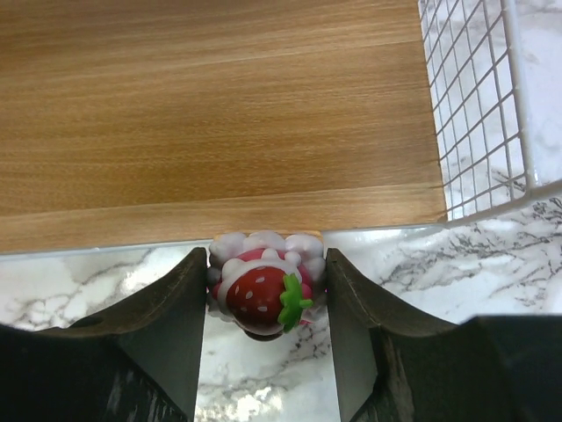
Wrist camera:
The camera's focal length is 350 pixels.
Is the spot at (335, 70) less than 100 millimeters away from where the picture was taken? Reply YES or NO. NO
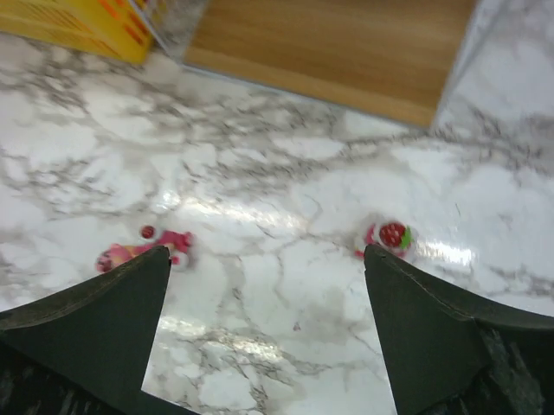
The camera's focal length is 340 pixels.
Is the spot at (331, 389) less than 150 millimeters away from where the picture was taken? Reply YES or NO. NO
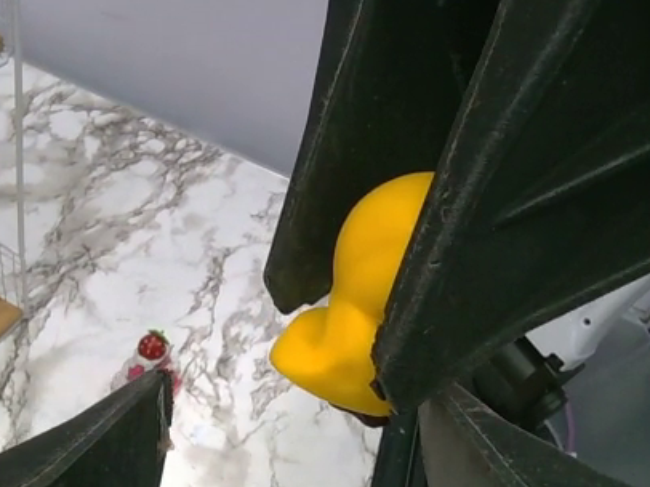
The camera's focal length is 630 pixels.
Is the spot at (128, 479) less than 80 millimeters away from where the picture was taken? Reply YES or NO. NO
